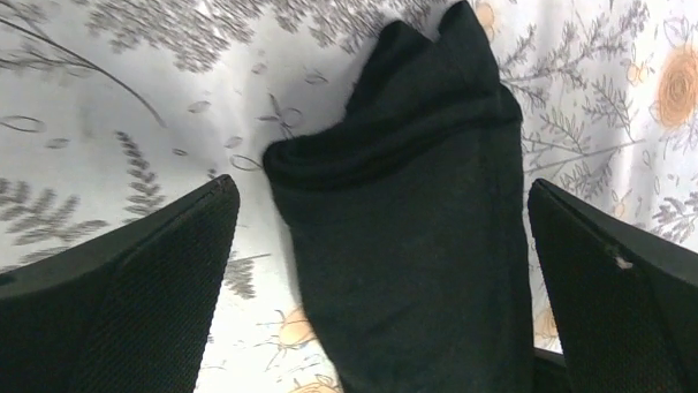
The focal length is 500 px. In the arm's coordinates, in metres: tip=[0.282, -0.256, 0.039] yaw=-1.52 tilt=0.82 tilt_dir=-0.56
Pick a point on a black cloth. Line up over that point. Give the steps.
Black cloth: at (397, 184)
Going straight down, the gripper lands at: (359, 171)
Offset right in the picture ≈ 0.015 m
Offset up in the picture ≈ -0.008 m
Picture right, in the arm's axes = (cos(yaw), sin(yaw)) = (cos(-1.52), sin(-1.52)) = (0.051, -0.999)
Picture up, in the arm's axes = (-sin(yaw), cos(yaw)) = (0.999, 0.051)
Move = offset right × picture right + offset up × picture up = 0.015 × (0.051, -0.999) + (-0.008) × (0.999, 0.051) = (-0.007, -0.015) m
New position = tip + move = (0.282, -0.256) + (-0.007, -0.015) = (0.275, -0.271) m
Distance to move = √((-0.007)² + (-0.015)²) = 0.017 m
Lined up before moving (within 0.02 m)? 0.017 < 0.02, so yes
